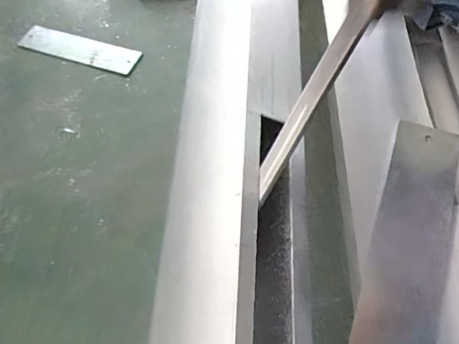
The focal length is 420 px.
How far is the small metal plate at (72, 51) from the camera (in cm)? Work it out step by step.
Edge pixels: (23, 35), (136, 64)
True span ≈ 22.1 cm
Span in pixels = sqrt((136 - 23)^2 + (64 - 35)^2) = 117 px
Distance from the camera = focal length * true span / span in pixels = 420 * 22.1 / 117 = 79.3 cm
